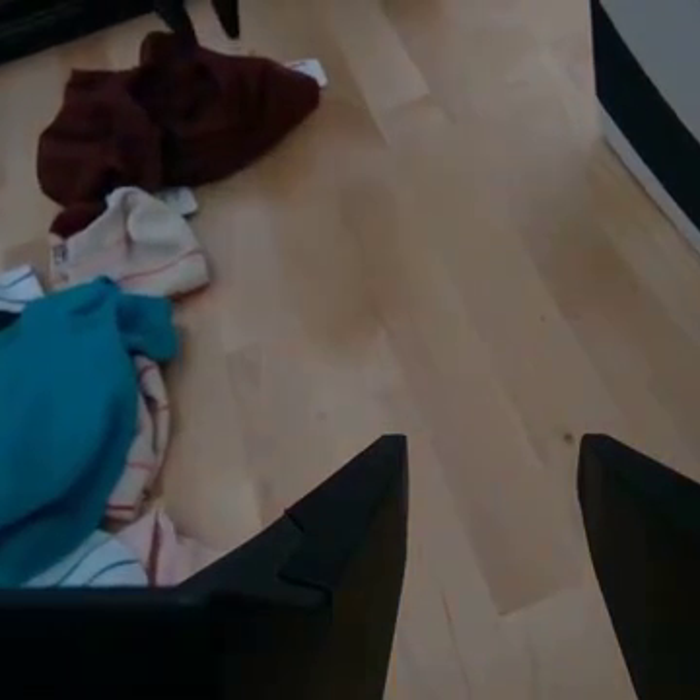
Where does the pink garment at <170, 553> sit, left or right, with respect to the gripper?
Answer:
left
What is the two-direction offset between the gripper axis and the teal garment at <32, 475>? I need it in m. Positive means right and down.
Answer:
-0.182, 0.086
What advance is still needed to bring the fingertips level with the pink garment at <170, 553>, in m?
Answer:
0.137
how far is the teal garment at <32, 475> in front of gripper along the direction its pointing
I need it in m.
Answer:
0.136
